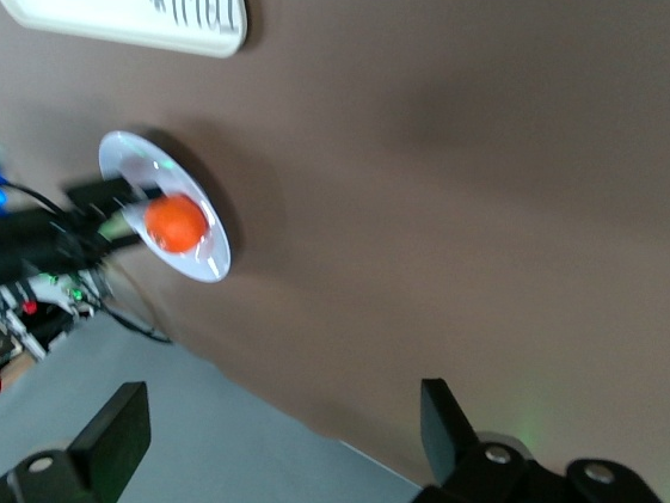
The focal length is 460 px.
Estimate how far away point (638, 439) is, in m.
0.379
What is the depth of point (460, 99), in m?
0.297
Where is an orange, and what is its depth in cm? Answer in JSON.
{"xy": [174, 219], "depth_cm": 53.8}
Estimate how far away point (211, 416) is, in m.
0.928
